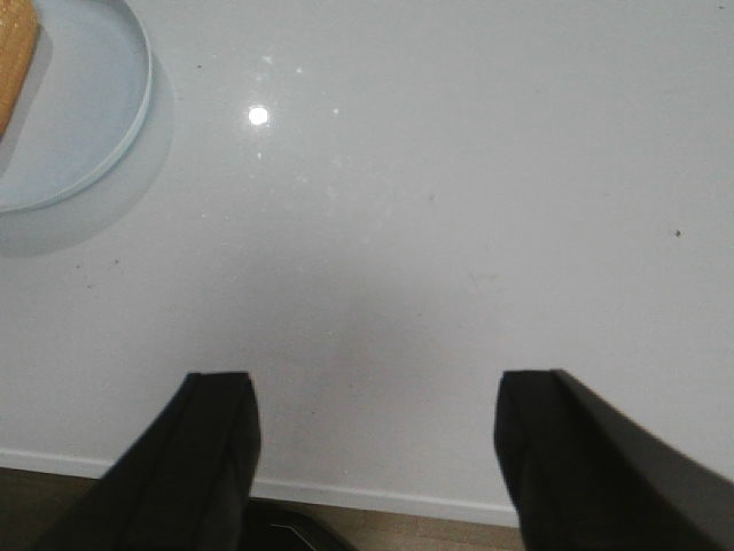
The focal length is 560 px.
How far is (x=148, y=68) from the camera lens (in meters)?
0.37

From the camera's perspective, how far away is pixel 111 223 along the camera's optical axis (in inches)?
14.10

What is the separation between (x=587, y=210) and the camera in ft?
1.16

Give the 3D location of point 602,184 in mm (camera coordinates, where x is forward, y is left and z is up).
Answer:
(360, -151, 49)

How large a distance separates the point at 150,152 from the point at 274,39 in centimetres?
11.5

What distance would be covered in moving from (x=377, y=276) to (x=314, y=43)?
0.17 m

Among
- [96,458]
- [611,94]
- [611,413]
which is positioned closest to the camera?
[611,413]

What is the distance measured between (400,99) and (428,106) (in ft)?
0.06

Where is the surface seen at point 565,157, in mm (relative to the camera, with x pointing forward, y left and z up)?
(365, -130, 67)

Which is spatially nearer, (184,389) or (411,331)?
(184,389)

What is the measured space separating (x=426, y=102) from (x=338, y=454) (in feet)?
0.75

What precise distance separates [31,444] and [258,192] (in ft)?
0.64

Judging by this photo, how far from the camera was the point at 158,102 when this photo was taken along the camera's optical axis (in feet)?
1.25

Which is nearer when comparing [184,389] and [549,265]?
[184,389]

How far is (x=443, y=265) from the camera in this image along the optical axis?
34.6 centimetres

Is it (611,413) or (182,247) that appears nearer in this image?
(611,413)

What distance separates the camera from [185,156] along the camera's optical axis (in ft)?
1.22

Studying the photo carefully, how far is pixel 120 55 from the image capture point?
0.39 meters

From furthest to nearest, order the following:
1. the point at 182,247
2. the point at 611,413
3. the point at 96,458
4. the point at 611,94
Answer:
the point at 611,94, the point at 182,247, the point at 96,458, the point at 611,413

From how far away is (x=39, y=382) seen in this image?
1.085 ft

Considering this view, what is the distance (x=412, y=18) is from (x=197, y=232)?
0.686 ft

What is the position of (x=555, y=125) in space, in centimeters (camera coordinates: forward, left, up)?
(37.2, -12.6, 8.9)

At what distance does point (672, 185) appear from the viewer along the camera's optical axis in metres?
0.36
